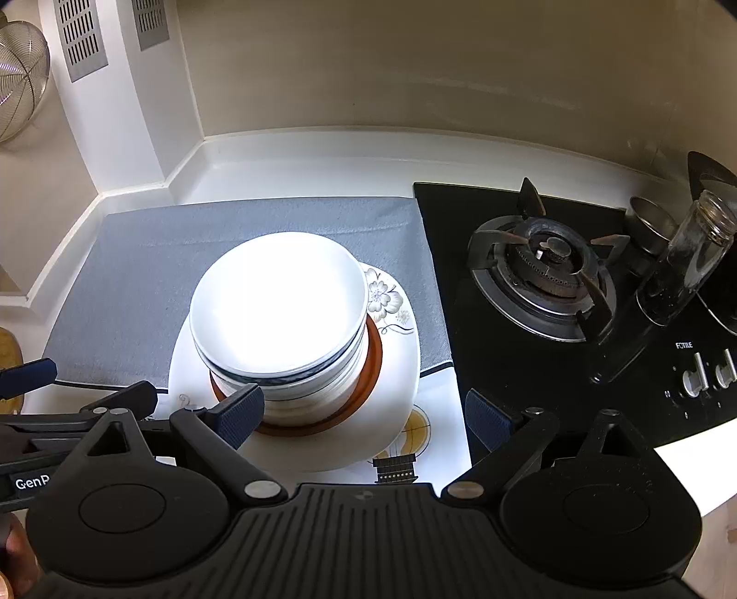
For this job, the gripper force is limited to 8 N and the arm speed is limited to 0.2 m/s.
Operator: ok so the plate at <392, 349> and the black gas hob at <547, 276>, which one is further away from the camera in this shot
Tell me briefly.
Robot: Farther: the black gas hob
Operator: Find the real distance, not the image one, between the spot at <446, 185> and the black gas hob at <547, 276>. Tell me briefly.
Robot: approx 24 cm
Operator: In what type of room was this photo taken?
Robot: A kitchen.
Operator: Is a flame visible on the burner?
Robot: No, no flame is visible.
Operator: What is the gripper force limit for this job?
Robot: The gripper force limit is 8 N.
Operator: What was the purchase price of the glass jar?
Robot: The photo cannot tell.
